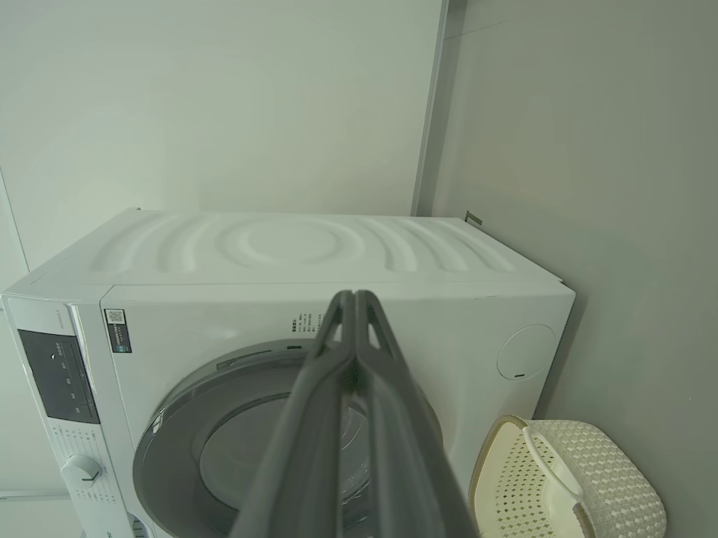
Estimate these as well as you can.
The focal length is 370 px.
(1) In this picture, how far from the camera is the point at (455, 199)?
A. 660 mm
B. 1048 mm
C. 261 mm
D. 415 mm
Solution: B
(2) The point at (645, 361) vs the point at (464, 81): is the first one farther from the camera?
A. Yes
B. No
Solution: B
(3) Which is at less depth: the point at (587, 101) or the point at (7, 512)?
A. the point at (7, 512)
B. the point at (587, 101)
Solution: B
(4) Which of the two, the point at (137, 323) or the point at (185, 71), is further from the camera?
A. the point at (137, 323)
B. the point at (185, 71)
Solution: B
